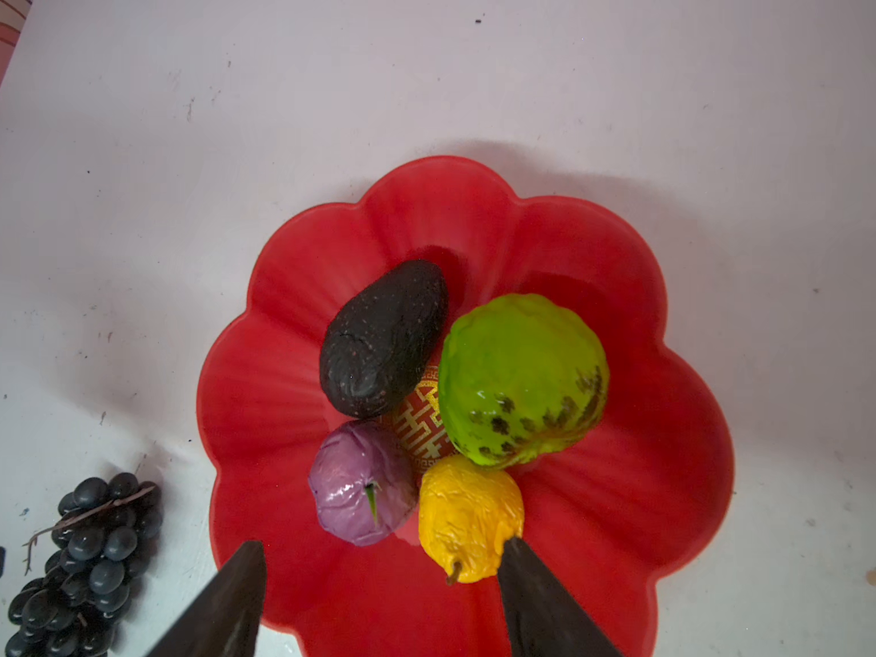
If the arm must approach the lime-green lumpy fruit seen at (520, 380) from the side without crossing over the blackish avocado in the image, should it come from the left or right? Format: JSON
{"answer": "right"}
From the camera's perspective, should a hand pushing the lime-green lumpy fruit seen at (520, 380) sideways toward the gripper start on its left or right side? Format: JSON
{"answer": "right"}
If paint floods the photo upward from the bottom, does the yellow-orange fruit seen at (468, 516) stay clear of it longer than the blackish avocado? Format: JSON
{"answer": "no"}
If you scatter-plot the objects' pixel coordinates on matplotlib's default y-up axes without inverting them, which of the lime-green lumpy fruit seen at (520, 380) or the yellow-orange fruit seen at (468, 516) is plotted lower? Format: JSON
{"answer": "the lime-green lumpy fruit"}
